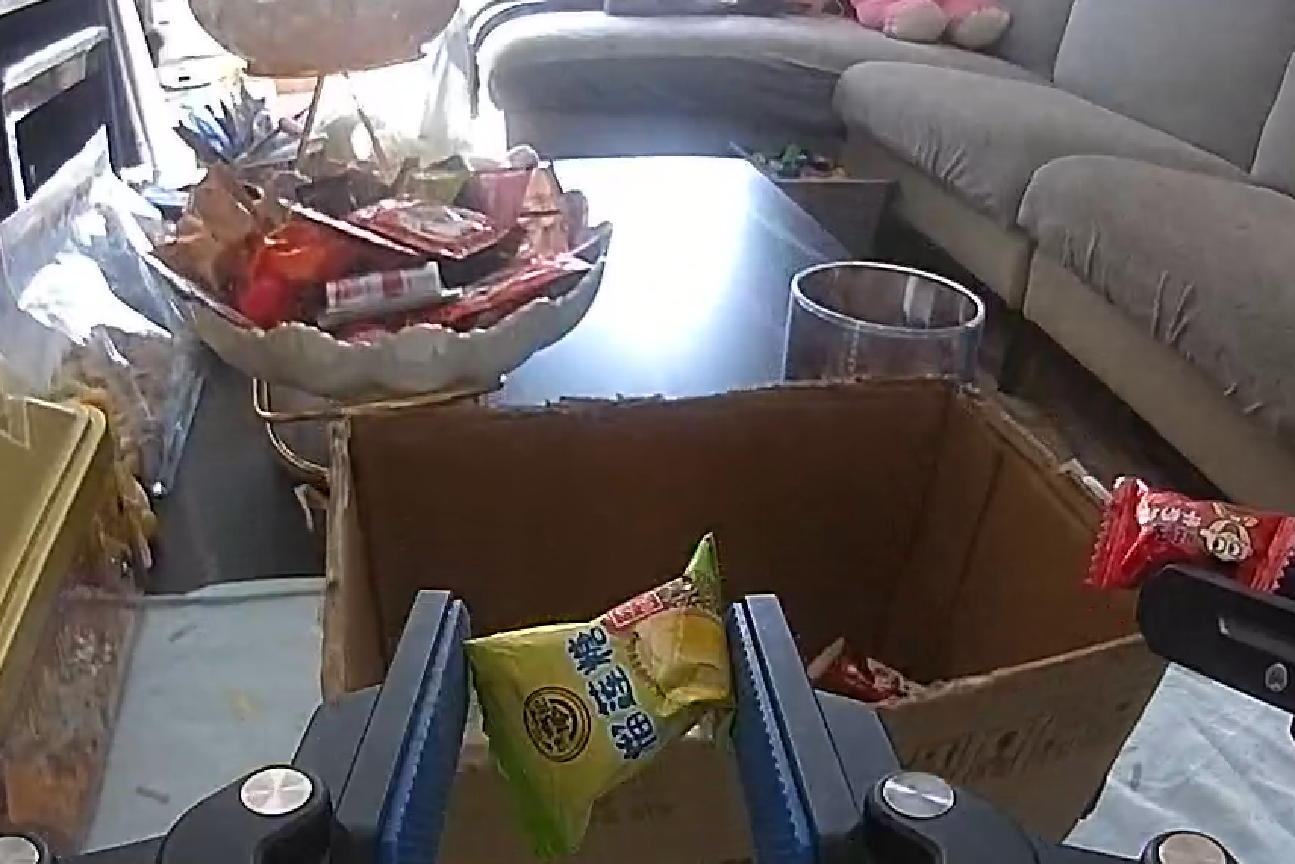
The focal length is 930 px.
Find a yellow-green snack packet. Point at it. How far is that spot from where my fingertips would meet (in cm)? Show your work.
Where the fingertips would meet: pixel (592, 626), depth ≈ 13.1 cm
Yellow-green snack packet: pixel (576, 704), depth ≈ 10.6 cm
Forward = object depth - fingertip depth = 10.6 - 13.1 = -2.5 cm
Right of the fingertips ≈ -0.2 cm
Down from the fingertips ≈ 0.3 cm
Total distance = √(forward² + right² + down²) = √((-2.5)² + (-0.2)² + 0.3²) = 2.5 cm
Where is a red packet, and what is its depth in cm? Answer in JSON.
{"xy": [1148, 526], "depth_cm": 15.7}
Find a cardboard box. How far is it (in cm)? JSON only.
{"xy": [904, 519], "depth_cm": 36.3}
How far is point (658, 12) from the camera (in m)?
2.02
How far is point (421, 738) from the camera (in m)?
0.09
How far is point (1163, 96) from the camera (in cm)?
158.1
